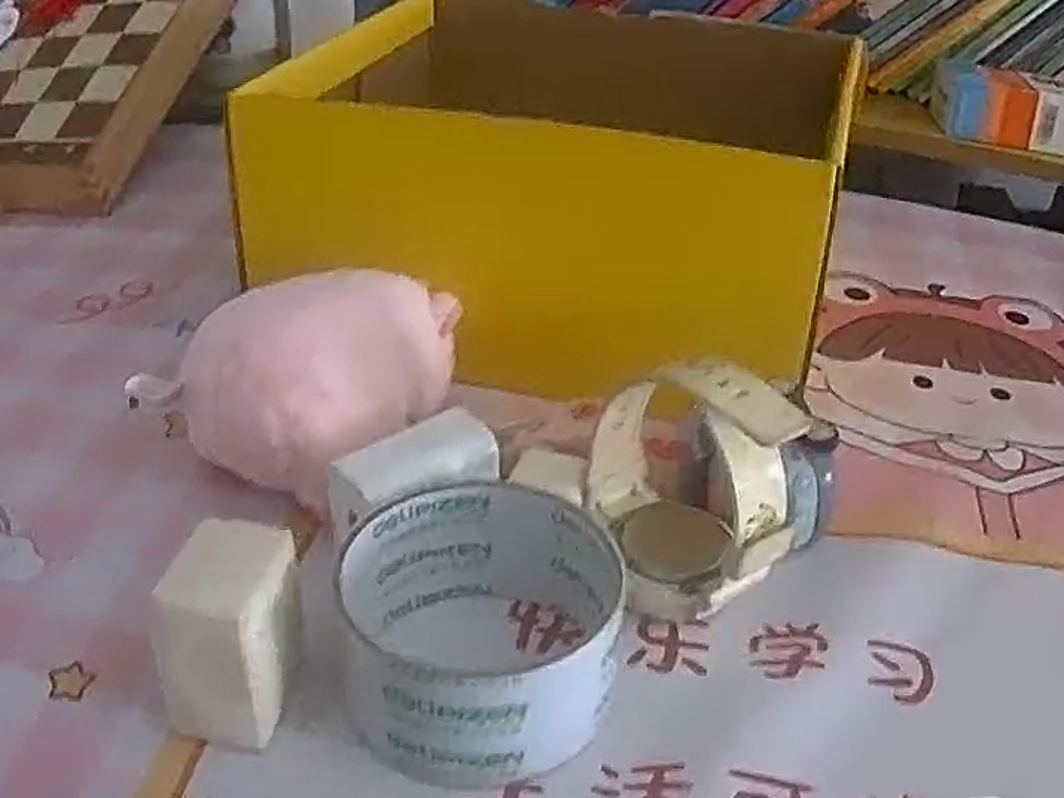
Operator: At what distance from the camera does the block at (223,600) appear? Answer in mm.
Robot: About 281 mm
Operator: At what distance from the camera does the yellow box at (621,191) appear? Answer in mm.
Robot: About 387 mm
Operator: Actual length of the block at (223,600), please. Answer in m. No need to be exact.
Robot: About 0.06 m
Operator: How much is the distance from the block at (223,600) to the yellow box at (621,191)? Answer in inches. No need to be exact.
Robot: About 8 in
